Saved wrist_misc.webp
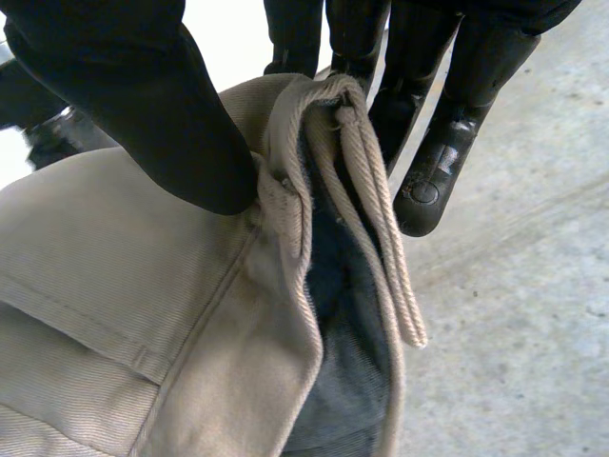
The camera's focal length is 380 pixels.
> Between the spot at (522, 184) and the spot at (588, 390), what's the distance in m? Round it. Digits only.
0.36
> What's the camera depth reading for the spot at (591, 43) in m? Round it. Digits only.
0.73
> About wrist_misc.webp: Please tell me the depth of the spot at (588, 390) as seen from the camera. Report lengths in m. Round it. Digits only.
0.57
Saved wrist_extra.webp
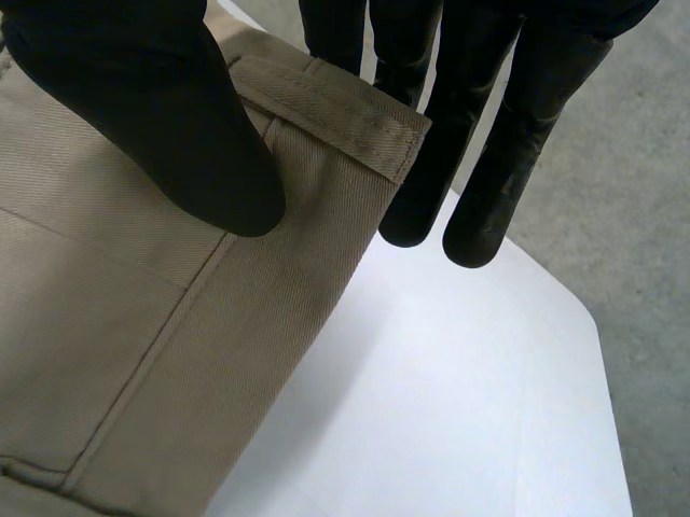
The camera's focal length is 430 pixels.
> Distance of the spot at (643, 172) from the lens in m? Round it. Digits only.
0.56
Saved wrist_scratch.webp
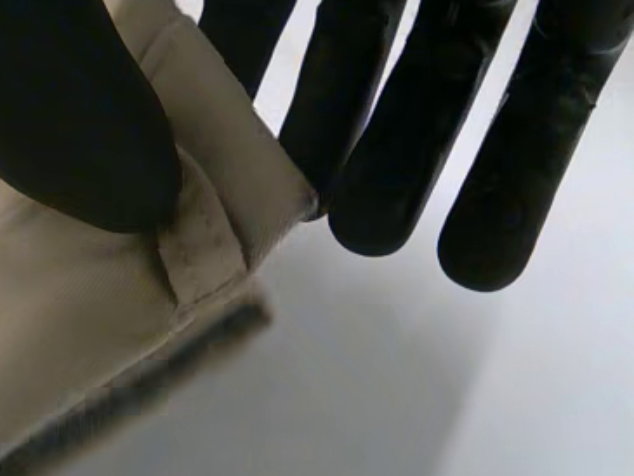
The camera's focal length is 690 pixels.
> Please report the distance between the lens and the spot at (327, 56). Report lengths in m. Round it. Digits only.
0.14
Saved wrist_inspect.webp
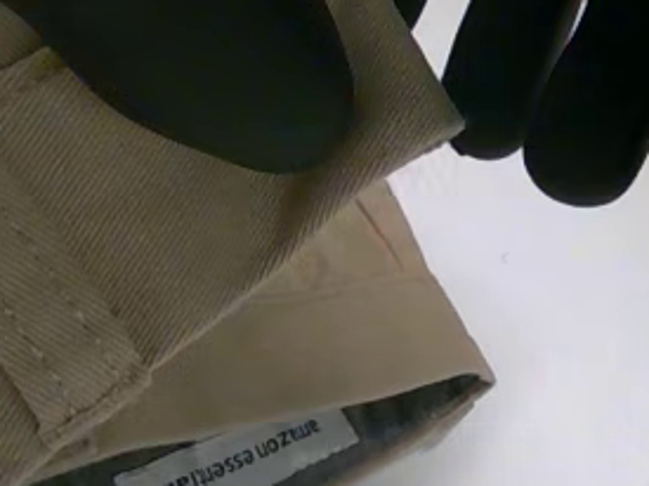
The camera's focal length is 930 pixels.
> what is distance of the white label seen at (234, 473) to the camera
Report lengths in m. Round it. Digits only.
0.24
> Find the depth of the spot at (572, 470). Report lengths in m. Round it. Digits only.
0.31
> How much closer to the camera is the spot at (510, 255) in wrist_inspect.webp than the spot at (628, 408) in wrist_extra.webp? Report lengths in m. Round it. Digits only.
0.31
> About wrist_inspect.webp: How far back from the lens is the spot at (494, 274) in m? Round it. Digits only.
0.36
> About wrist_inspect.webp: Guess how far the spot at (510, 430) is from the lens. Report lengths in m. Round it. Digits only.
0.31
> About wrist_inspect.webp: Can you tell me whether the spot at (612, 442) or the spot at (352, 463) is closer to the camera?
spot at (352, 463)
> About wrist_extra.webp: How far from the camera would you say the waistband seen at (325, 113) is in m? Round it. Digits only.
0.11
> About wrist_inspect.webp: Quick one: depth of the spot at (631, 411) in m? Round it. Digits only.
0.36
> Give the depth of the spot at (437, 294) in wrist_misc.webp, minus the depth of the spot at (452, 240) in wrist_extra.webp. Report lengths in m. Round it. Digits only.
0.57
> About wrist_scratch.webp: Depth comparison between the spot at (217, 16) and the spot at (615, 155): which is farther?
spot at (615, 155)
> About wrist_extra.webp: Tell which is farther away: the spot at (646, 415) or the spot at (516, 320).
spot at (646, 415)
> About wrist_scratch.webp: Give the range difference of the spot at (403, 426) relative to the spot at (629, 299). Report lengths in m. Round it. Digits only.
-0.08
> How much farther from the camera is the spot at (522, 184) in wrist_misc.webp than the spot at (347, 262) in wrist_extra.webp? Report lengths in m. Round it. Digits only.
0.59
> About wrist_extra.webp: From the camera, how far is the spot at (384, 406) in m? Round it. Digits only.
0.27
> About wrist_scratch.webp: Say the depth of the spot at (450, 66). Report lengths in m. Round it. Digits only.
0.13
